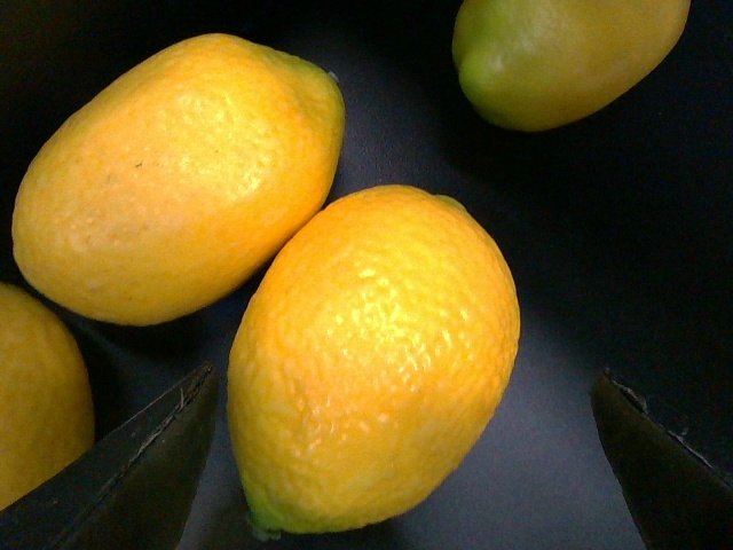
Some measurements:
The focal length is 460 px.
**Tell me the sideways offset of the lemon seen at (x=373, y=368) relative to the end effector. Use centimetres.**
left by 0.7

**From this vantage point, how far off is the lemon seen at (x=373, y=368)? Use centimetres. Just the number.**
8.2

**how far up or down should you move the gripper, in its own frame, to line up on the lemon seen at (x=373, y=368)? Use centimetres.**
up by 1.5

